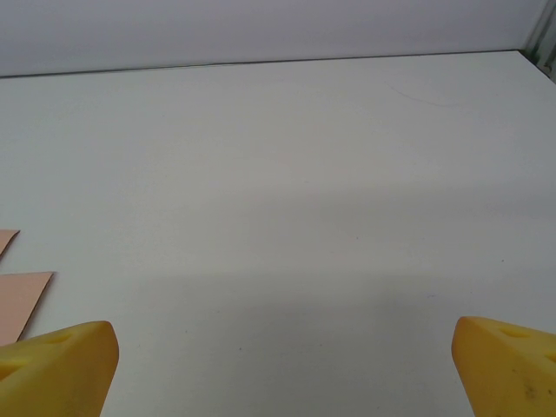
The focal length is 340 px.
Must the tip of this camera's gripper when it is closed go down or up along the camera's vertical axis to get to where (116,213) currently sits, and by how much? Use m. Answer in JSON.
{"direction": "up", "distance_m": 0.031}

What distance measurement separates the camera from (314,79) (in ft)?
1.251

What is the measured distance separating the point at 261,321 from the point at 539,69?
0.432 meters

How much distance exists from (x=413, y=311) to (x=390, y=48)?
35.0 centimetres

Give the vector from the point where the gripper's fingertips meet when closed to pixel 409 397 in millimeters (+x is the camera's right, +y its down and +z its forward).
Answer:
(61, 55, 66)

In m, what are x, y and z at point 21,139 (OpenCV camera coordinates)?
(-0.249, -0.066, 0.323)

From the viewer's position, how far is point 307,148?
11.65 inches

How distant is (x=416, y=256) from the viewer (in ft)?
0.712

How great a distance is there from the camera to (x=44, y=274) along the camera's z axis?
0.218 m

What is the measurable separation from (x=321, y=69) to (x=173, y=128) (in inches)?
7.41

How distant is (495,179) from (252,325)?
0.216 meters

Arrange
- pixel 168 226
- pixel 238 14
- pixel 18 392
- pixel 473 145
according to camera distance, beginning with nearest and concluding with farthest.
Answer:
pixel 18 392 → pixel 168 226 → pixel 473 145 → pixel 238 14

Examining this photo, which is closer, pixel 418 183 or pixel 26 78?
pixel 418 183

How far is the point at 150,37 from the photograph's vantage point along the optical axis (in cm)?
39.2

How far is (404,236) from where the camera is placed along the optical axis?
0.228 m

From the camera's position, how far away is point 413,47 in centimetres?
42.0

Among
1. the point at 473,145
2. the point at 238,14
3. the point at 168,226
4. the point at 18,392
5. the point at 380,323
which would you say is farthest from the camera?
the point at 238,14

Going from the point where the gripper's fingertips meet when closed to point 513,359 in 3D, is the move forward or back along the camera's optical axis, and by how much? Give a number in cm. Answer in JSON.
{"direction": "back", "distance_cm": 2.2}

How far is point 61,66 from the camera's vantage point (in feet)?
1.355

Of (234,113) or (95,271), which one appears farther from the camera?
(234,113)

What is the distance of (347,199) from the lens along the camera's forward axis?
25.3 cm

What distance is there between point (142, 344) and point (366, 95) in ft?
0.999

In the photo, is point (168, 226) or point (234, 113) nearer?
point (168, 226)

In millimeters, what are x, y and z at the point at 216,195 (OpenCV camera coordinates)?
(-48, -9, 261)

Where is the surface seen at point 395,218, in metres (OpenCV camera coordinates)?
(0.082, 0.008, 0.239)

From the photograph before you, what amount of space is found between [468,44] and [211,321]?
1.456 ft

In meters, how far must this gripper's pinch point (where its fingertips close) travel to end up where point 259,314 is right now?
0.104
